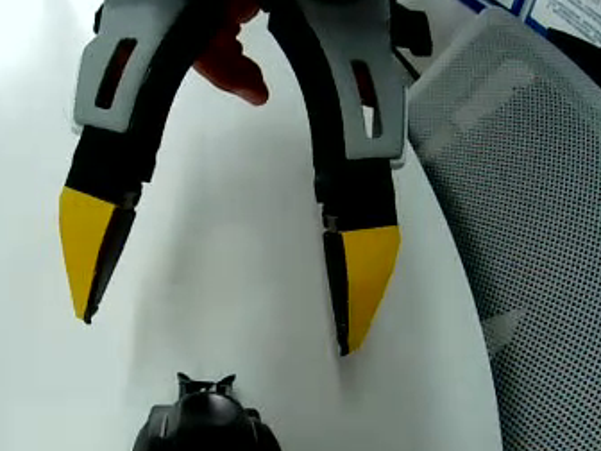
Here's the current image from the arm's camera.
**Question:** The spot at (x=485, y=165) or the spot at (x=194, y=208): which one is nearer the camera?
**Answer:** spot at (x=194, y=208)

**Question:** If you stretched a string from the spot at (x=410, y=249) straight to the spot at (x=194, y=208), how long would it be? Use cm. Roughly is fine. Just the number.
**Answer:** 14

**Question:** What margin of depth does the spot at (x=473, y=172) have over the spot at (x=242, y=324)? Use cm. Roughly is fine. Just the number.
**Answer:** 12

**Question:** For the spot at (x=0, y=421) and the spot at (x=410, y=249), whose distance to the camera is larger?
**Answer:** spot at (x=410, y=249)

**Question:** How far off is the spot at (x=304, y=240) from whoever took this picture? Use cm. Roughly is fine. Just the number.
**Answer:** 22

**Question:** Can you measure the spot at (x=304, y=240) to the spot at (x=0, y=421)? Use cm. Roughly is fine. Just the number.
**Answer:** 19

